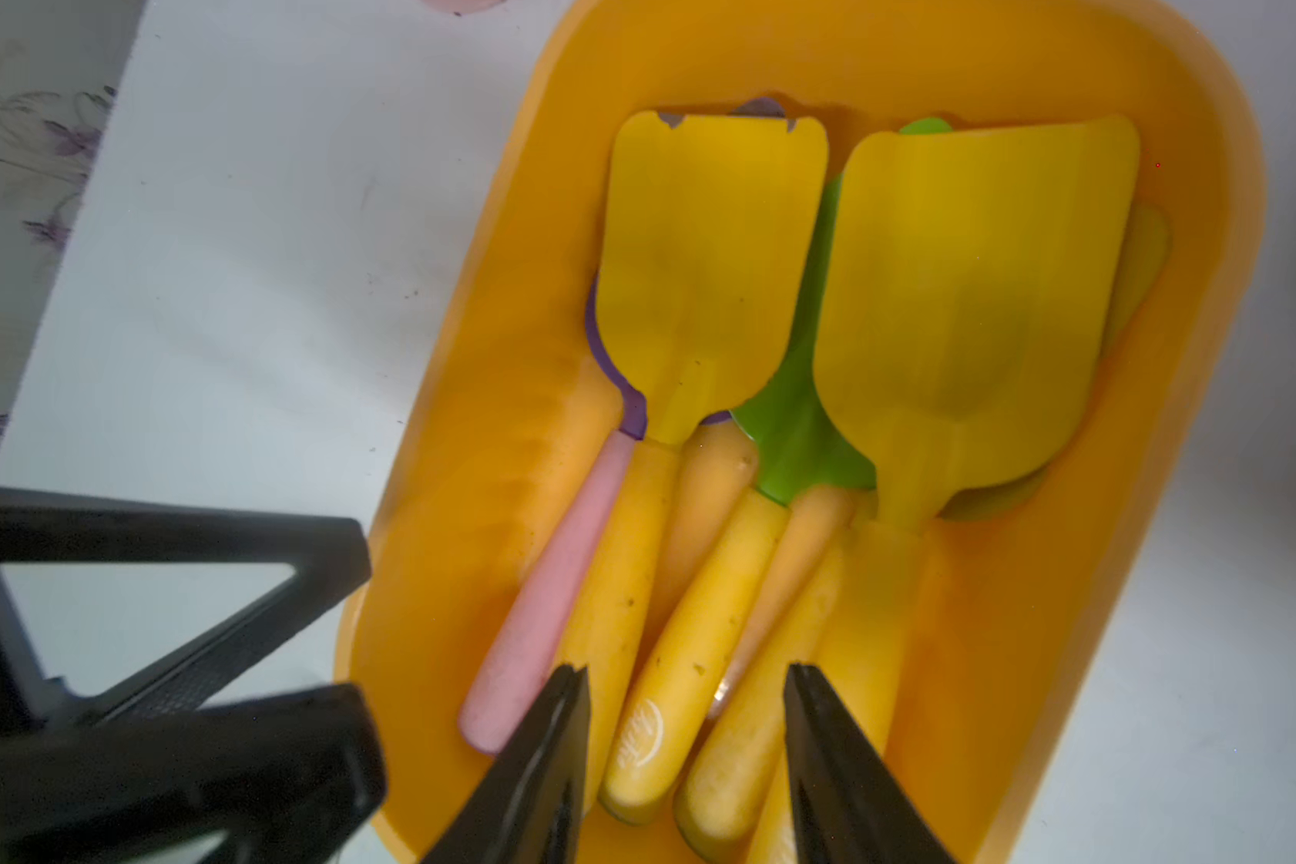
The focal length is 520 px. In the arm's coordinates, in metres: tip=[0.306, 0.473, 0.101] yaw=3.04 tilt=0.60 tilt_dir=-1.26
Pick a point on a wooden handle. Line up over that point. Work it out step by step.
Wooden handle: at (683, 669)
Spot straight below the gripper: (732, 593)
Offset right in the image ≈ -0.014 m
Offset up in the image ≈ -0.021 m
Image right, in the arm's axes = (cos(yaw), sin(yaw)) = (cos(3.04), sin(3.04)) = (-0.995, 0.101)
Image up, in the arm's axes = (-sin(yaw), cos(yaw)) = (-0.101, -0.995)
Move = offset right · image right + offset up · image up = -0.014 · (-0.995, 0.101) + (-0.021) · (-0.101, -0.995) = (0.016, 0.019) m
Target = tip + move = (0.306, 0.473) + (0.016, 0.019) = (0.322, 0.492) m
Distance to move = √(0.016² + 0.019²) = 0.025 m
Lined up already (within 0.02 m)? 0.025 ≥ 0.02, so no
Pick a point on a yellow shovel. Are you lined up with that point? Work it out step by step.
Yellow shovel: at (714, 181)
Spot straight below the gripper: (732, 593)
Offset right in the image ≈ -0.003 m
Offset up in the image ≈ 0.119 m
Image right, in the arm's axes = (cos(yaw), sin(yaw)) = (cos(3.04), sin(3.04)) = (-0.995, 0.101)
Image up, in the arm's axes = (-sin(yaw), cos(yaw)) = (-0.101, -0.995)
Move = offset right · image right + offset up · image up = -0.003 · (-0.995, 0.101) + 0.119 · (-0.101, -0.995) = (-0.009, -0.119) m
Target = tip + move = (0.306, 0.473) + (-0.009, -0.119) = (0.297, 0.354) m
Distance to move = √((-0.009)² + (-0.119)²) = 0.119 m
Lined up (within 0.02 m)? 0.119 ≥ 0.02, so no
